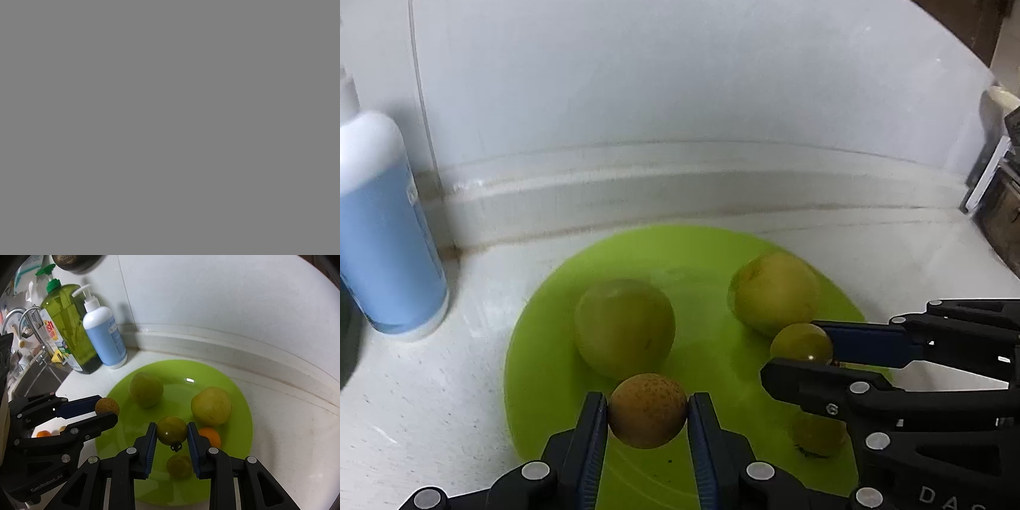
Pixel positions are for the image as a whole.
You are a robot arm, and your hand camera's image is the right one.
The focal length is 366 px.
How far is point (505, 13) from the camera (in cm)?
14.5
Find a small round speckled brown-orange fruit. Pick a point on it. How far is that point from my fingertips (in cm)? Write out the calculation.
Where the fingertips would meet: at (646, 404), depth ≈ 13.1 cm
Small round speckled brown-orange fruit: at (648, 409), depth ≈ 11.1 cm
Forward = object depth - fingertip depth = 11.1 - 13.1 = -2.0 cm
Right of the fingertips ≈ 0.1 cm
Down from the fingertips ≈ -0.4 cm
Total distance = sqrt(forward^2 + right^2 + down^2) = sqrt((-2.0)^2 + 0.1^2 + (-0.4)^2) = 2.0 cm
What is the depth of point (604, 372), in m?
0.171
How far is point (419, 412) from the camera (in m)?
0.168
